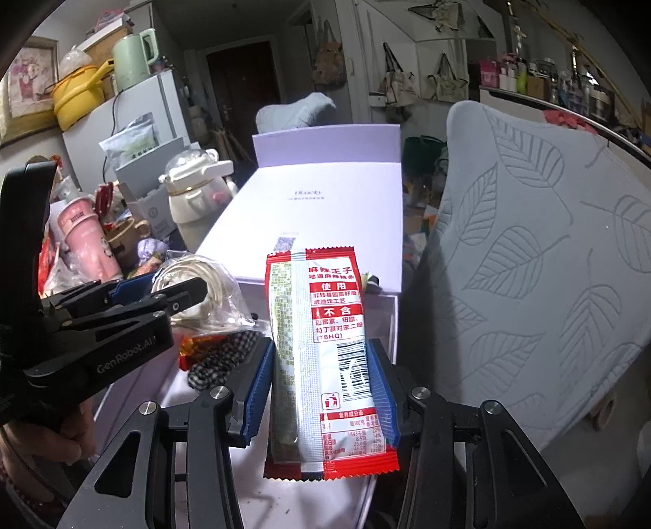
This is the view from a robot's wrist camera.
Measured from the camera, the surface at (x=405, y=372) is 0.090 m away.
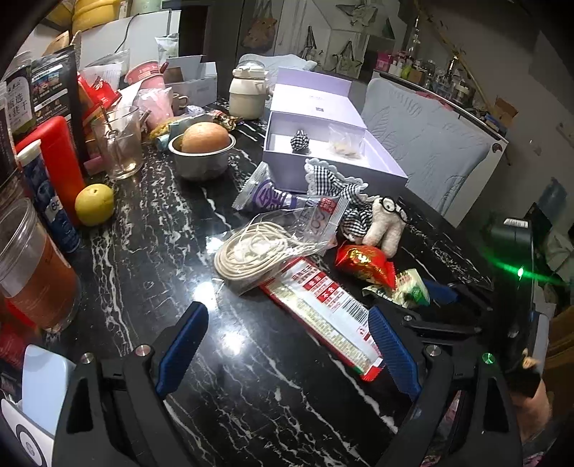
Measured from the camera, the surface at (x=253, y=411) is 0.126 m away.
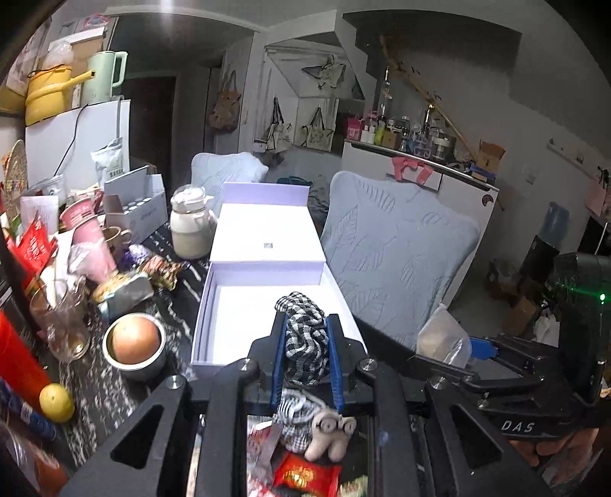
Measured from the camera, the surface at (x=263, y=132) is 1.867 m away.
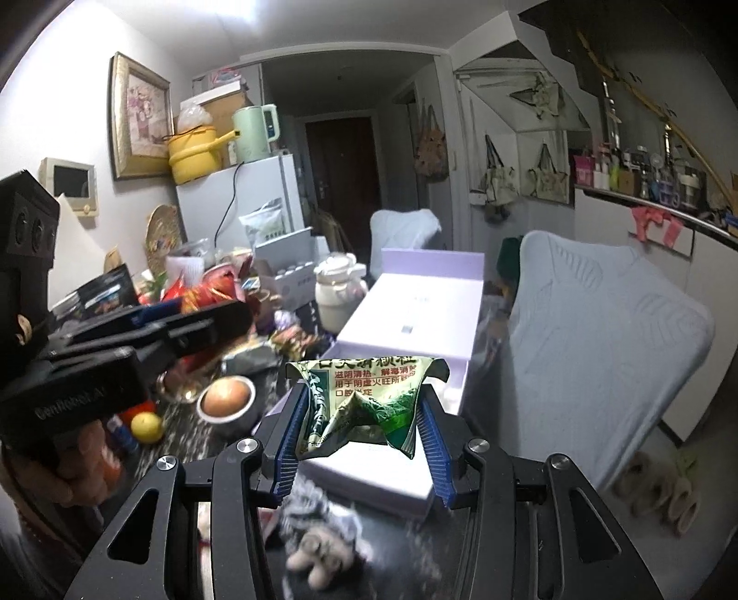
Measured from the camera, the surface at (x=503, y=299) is 1.894 m away.
